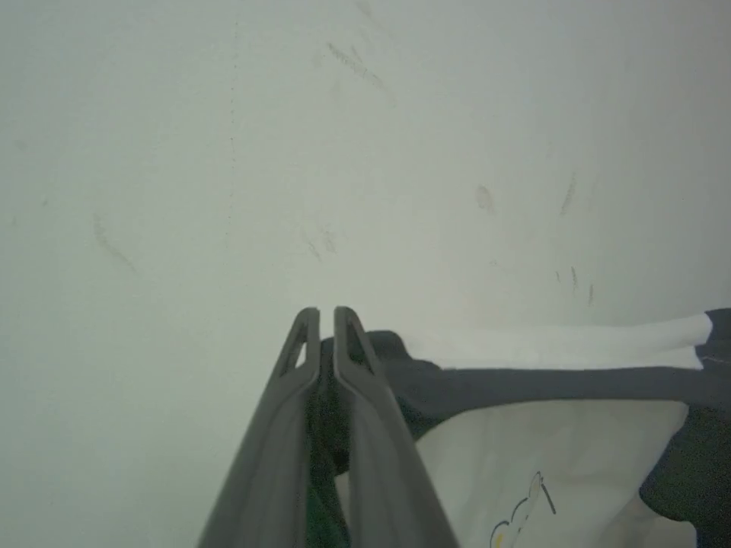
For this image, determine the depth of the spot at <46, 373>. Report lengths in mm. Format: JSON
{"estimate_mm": 169}

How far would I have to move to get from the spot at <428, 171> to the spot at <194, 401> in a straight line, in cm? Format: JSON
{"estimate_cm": 17.3}

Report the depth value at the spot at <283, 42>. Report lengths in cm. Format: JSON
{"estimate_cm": 16.8}

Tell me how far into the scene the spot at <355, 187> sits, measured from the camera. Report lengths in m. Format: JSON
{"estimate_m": 0.192}

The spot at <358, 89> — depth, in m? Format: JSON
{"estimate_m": 0.182}

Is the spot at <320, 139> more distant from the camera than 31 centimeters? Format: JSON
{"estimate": false}

